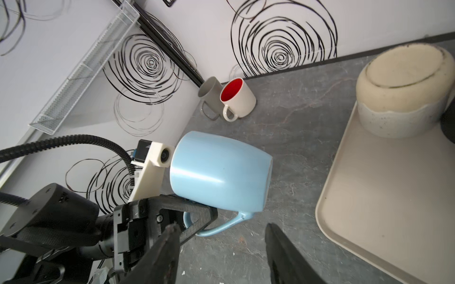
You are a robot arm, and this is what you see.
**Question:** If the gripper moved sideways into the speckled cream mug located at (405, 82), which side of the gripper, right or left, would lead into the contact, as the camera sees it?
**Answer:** right

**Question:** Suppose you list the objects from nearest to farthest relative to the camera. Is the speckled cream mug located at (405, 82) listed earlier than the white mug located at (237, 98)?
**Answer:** yes

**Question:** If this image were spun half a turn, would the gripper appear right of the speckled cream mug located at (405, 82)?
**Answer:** yes

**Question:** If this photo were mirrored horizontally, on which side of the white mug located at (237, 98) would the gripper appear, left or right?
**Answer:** right

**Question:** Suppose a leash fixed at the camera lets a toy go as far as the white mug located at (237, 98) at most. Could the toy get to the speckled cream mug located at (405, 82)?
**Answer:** yes

